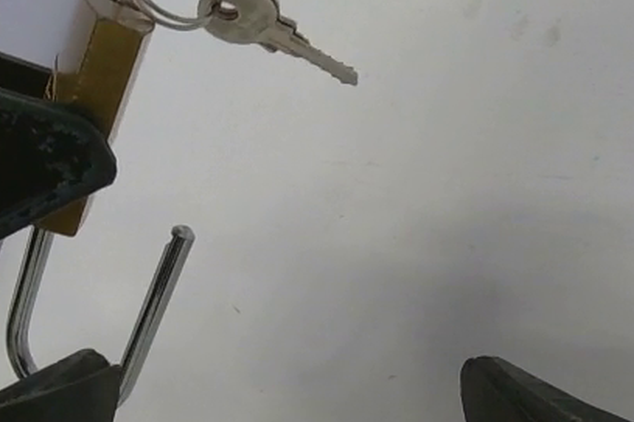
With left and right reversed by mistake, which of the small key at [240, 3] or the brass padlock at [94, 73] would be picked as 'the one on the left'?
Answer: The small key
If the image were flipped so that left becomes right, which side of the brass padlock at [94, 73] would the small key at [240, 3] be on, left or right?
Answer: Left
